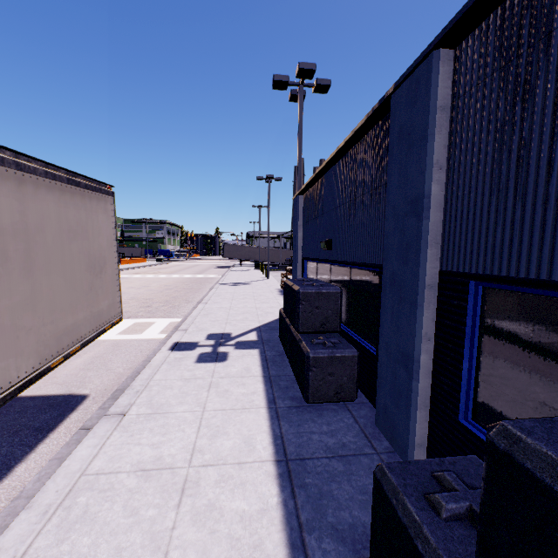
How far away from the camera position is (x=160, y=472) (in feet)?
11.2

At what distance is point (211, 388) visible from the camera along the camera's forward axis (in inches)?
218

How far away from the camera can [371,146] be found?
505 cm

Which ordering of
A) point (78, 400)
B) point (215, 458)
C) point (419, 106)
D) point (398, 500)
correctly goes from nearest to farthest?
point (398, 500)
point (419, 106)
point (215, 458)
point (78, 400)

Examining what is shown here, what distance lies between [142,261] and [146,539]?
65130 millimetres

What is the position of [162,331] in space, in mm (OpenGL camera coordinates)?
(-4286, -1942, -10273)

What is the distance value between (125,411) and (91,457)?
3.43ft

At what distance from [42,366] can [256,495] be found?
3.22 meters

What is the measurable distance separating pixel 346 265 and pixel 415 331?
10.4 feet

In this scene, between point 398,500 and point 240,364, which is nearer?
point 398,500

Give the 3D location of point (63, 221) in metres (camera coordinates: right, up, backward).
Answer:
(-3.21, 0.85, -4.16)

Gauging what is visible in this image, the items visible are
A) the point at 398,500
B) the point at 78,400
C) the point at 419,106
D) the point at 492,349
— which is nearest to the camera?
the point at 398,500

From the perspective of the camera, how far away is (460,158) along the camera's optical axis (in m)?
2.97

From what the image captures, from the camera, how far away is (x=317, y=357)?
193 inches

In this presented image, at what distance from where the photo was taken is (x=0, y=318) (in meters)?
3.09

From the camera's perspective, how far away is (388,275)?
4.04 metres

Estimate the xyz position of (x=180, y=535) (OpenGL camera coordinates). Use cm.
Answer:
(-95, -245, -267)

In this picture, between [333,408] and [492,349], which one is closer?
[492,349]

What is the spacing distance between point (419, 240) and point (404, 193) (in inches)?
28.2

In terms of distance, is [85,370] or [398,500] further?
[85,370]

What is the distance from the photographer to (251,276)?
99.5ft

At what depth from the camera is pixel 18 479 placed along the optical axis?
3605 mm

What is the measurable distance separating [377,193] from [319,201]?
3.86m
